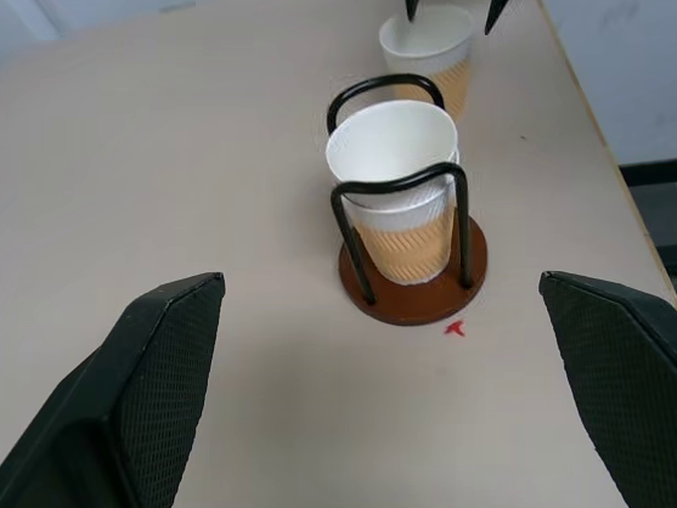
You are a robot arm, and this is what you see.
- the paper cup at (393, 158) camera range (inches): 11.2
- range to point (180, 331) (inches): 3.1
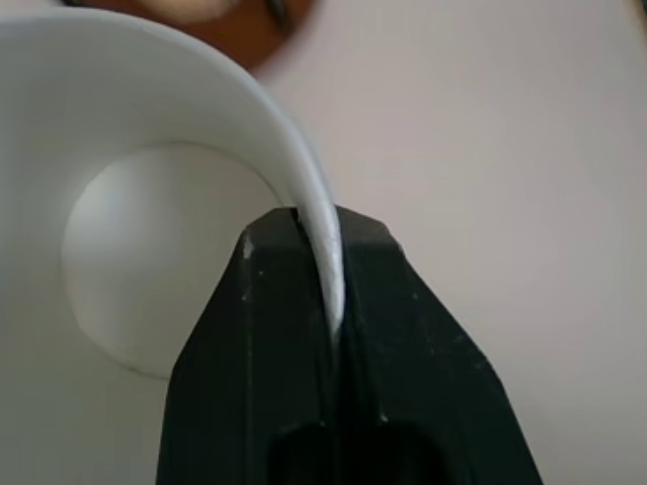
- point (205, 394) camera range (inches): 2.4
- range to point (376, 256) (inches): 2.9
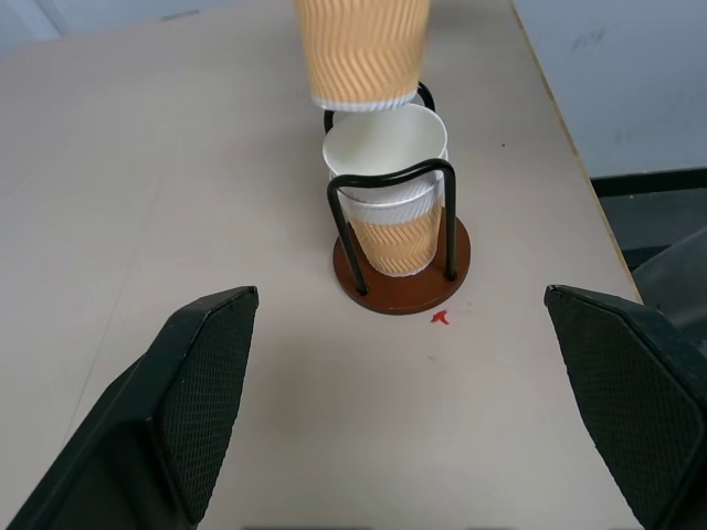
- point (647, 319) camera range (inches): 2.9
- range to the tan paper cup at (387, 193) (inches): 9.1
